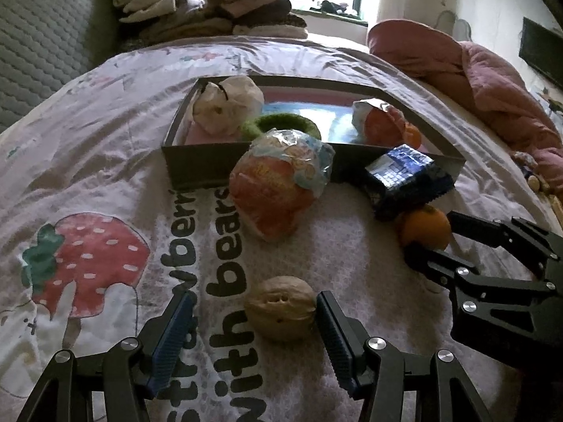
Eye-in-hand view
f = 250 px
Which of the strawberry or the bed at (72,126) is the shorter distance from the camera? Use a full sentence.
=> Looking at the strawberry and the bed, the camera sits closer to the strawberry.
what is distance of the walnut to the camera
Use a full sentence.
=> In this image, the depth of the walnut is roughly 4in.
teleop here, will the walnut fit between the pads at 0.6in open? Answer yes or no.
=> No.
